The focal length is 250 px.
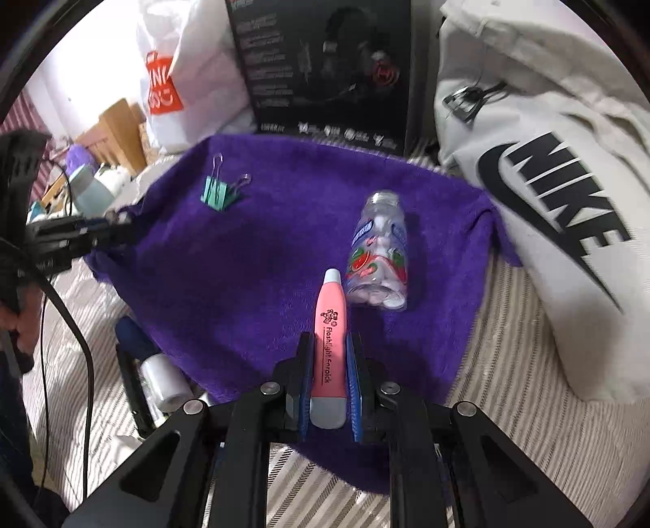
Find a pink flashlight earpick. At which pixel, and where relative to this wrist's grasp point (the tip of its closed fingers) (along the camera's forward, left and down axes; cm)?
(330, 325), offset (-0.6, 0.1, -1.2)

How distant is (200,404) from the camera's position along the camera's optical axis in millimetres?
63

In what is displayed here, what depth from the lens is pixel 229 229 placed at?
8.10 inches

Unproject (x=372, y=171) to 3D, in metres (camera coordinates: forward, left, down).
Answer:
(0.195, -0.035, -0.088)

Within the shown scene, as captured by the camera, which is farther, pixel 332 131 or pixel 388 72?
pixel 332 131

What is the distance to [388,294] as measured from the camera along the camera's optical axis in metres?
0.141

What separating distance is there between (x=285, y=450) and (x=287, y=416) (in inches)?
3.12

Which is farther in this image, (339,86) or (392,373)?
(339,86)

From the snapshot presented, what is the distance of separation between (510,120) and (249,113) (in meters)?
0.317

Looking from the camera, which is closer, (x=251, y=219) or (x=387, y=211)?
(x=387, y=211)

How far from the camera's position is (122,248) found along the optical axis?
199mm

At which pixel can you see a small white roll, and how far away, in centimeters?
(164, 382), 12.0 centimeters

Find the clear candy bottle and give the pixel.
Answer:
[377, 260]

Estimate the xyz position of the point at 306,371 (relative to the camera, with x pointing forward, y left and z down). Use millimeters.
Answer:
(88, 9, 35)

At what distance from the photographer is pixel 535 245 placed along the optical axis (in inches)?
4.76

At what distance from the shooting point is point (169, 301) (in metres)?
0.173

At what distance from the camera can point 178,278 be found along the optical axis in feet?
0.608

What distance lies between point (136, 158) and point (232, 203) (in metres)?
0.750

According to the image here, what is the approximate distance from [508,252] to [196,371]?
0.744ft

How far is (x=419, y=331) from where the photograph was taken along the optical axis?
0.144m
